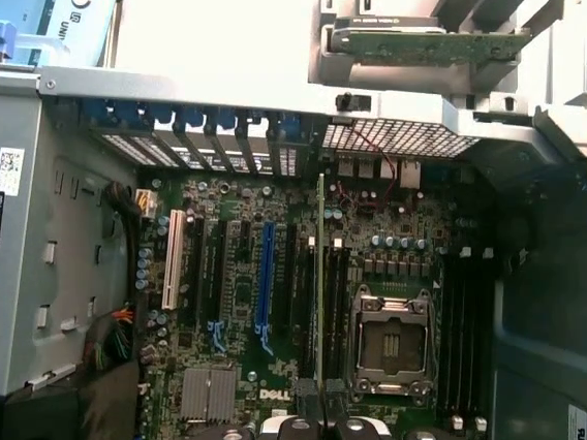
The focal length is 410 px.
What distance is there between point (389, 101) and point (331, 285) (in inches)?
7.26

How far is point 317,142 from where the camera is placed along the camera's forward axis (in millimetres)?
327

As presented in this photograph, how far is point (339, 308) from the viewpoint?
0.36 m

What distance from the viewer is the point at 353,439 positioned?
8.9 cm

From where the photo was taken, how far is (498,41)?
13.06 inches

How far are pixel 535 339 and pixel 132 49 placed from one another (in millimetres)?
439

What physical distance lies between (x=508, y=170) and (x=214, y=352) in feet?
0.92

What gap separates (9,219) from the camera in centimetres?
22.3

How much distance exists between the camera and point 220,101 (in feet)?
0.74

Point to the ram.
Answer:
(321, 282)

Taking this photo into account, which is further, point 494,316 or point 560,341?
point 494,316

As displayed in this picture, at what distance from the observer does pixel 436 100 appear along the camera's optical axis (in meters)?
0.23

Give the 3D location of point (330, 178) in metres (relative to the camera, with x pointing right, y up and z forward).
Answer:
(0.034, 0.038, 0.373)

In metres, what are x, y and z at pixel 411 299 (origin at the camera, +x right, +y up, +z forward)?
(0.106, -0.071, 0.361)

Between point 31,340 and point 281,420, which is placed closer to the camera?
point 281,420

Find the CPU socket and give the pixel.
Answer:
(390, 339)

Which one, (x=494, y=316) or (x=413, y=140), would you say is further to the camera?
(x=494, y=316)

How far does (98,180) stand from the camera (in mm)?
301

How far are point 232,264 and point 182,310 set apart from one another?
2.34 inches
